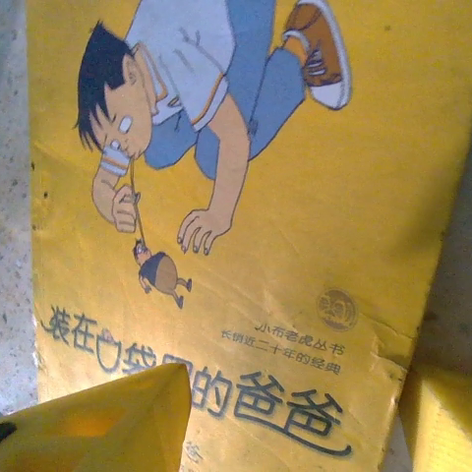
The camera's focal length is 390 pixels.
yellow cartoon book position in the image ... (x=266, y=197)
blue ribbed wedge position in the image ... blue ribbed wedge not visible
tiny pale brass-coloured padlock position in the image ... no tiny pale brass-coloured padlock visible
